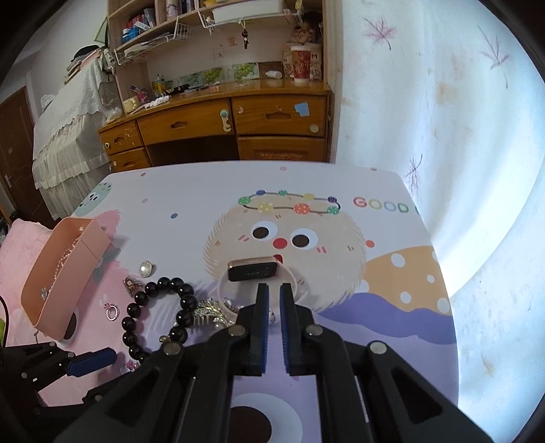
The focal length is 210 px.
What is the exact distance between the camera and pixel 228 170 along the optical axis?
0.332m

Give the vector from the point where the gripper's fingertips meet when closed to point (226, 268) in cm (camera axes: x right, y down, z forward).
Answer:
(-4.8, -0.3, 7.4)

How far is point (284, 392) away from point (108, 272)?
246mm

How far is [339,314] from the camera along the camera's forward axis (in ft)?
0.536

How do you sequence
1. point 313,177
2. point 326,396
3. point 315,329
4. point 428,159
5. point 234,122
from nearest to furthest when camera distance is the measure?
1. point 326,396
2. point 315,329
3. point 428,159
4. point 313,177
5. point 234,122

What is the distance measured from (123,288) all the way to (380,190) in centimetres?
36.5

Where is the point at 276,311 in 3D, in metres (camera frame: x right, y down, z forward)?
(0.002, 0.065, 0.169)

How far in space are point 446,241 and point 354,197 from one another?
138mm

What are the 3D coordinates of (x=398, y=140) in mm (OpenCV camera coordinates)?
(217, -164, 289)

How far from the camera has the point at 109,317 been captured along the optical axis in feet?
0.535

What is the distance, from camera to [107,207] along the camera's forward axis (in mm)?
303

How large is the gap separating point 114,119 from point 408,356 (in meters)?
1.362

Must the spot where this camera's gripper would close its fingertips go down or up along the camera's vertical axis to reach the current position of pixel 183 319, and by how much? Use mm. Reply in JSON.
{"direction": "down", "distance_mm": 30}

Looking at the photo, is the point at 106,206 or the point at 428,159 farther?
the point at 106,206

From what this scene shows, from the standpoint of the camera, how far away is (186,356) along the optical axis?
67mm

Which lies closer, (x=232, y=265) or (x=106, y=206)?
(x=232, y=265)

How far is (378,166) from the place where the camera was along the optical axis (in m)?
0.355

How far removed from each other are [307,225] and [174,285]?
0.510 feet

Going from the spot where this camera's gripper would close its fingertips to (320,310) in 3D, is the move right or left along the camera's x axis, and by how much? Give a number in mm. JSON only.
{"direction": "right", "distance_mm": 39}

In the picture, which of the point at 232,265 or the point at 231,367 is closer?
the point at 231,367

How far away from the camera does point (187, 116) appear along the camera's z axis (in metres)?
0.688

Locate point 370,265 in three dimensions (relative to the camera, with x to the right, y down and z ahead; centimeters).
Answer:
(9.8, 3.1, 19.4)

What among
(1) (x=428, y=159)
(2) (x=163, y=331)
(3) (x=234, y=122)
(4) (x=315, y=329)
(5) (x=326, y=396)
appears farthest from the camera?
(3) (x=234, y=122)

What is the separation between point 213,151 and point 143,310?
79.8 cm

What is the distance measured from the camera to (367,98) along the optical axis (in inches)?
11.21

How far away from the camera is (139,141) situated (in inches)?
31.17

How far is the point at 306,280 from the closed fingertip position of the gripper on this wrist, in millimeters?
67
